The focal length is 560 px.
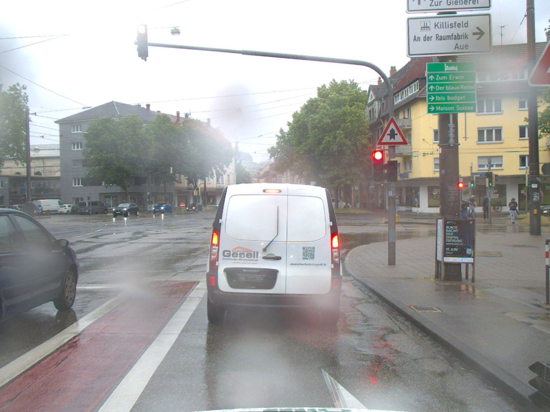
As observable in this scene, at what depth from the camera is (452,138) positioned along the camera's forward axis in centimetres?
1159

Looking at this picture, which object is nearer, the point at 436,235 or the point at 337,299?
the point at 337,299

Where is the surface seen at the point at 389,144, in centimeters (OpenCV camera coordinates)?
(306, -156, 1478)

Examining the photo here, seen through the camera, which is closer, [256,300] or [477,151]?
[256,300]

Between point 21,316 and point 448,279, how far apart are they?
8.62 m

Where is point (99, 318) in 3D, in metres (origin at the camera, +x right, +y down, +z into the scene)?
(-2.32, 1.42, 7.36)

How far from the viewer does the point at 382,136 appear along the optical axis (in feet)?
48.5

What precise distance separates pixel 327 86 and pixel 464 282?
16.0ft

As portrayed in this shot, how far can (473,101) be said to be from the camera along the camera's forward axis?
37.1ft

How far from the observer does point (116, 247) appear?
65.0 feet

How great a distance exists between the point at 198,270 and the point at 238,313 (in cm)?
70

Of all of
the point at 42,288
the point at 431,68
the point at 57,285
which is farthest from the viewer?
the point at 431,68

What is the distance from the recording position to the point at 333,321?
674 centimetres

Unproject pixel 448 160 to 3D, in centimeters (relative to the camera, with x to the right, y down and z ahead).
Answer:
(366, -91, 1168)

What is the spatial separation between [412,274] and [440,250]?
0.78 meters

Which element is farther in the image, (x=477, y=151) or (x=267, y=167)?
(x=477, y=151)

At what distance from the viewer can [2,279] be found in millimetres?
5888

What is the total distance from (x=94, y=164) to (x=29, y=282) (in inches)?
2952

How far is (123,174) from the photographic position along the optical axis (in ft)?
258

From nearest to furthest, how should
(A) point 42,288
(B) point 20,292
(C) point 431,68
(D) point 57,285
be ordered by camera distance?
(B) point 20,292 < (A) point 42,288 < (D) point 57,285 < (C) point 431,68

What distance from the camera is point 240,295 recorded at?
6.77m

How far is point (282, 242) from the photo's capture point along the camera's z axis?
6.81 meters

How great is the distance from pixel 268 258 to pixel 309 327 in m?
0.95
